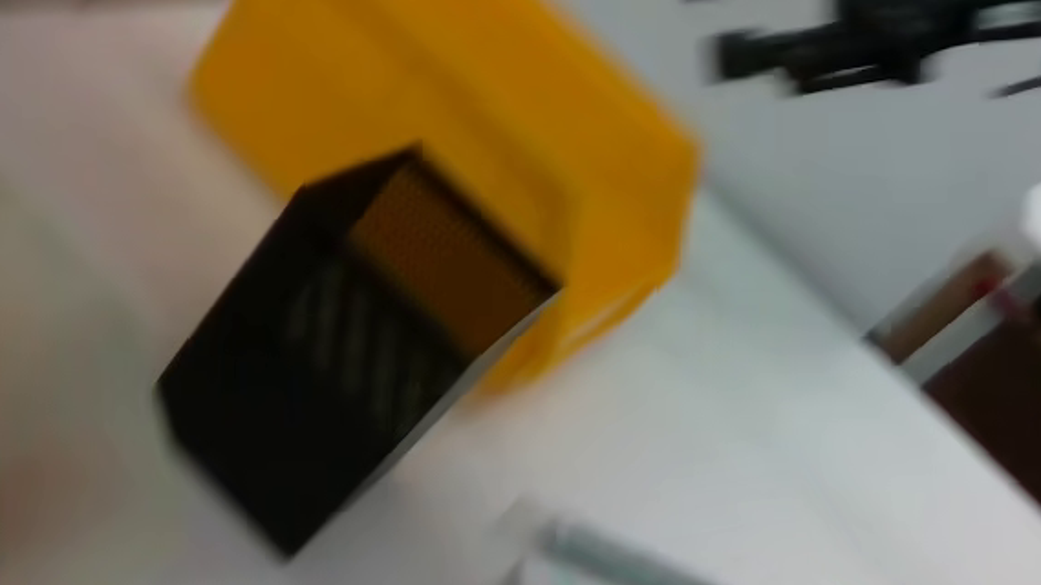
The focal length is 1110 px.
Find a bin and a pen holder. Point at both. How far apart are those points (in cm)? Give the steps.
Bin: at (450, 63), depth ≈ 43.3 cm
Pen holder: at (341, 337), depth ≈ 32.6 cm
Offset in the image plane ≈ 9.6 cm
Depth offset = 43.3 − 32.6 = 10.7 cm
Straight-line distance = √(offset in the image plane² + depth offset²) = √(9.6² + 10.7²) = 14.4 cm
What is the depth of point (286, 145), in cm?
48.7
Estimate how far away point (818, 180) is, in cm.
83.1
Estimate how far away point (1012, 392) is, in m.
2.403
